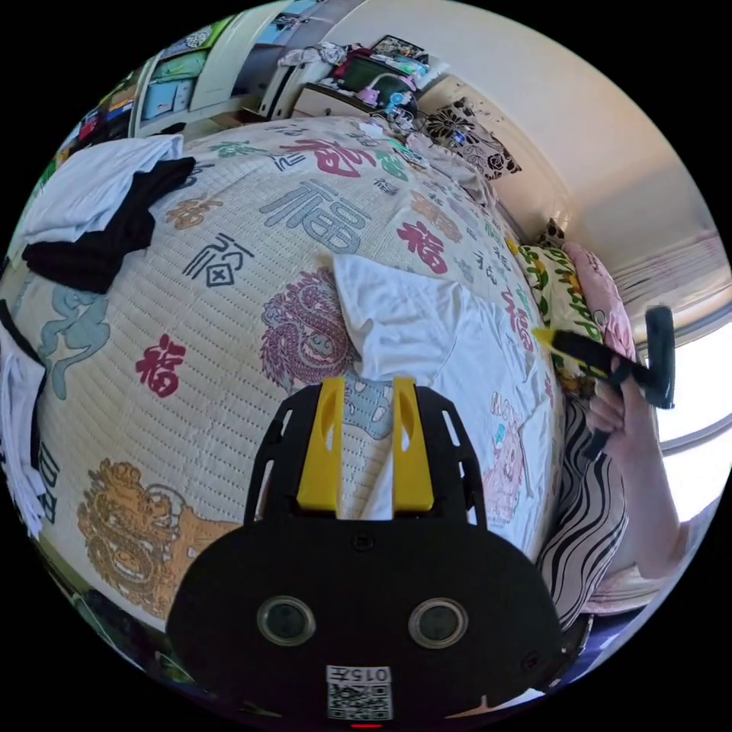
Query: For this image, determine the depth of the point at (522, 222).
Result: Roughly 123.5 cm from the viewpoint.
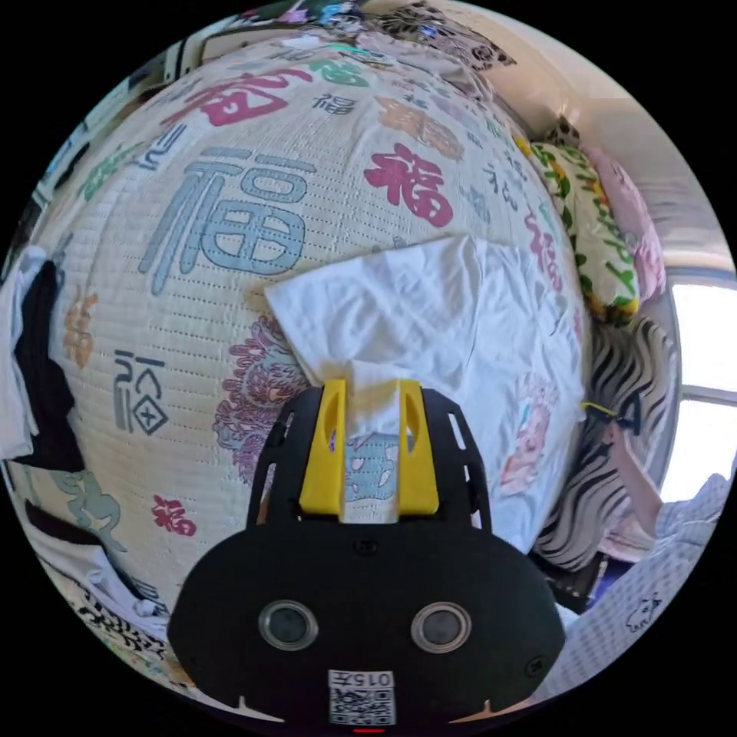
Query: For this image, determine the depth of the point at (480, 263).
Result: Roughly 27.6 cm from the viewpoint.
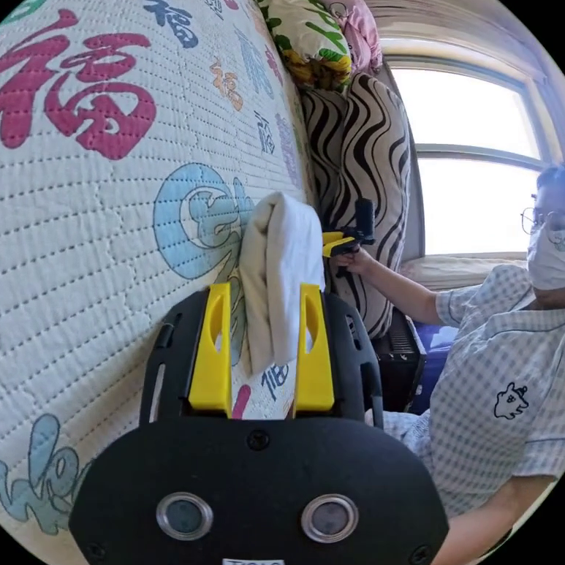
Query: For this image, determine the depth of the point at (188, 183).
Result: Roughly 12.1 cm from the viewpoint.
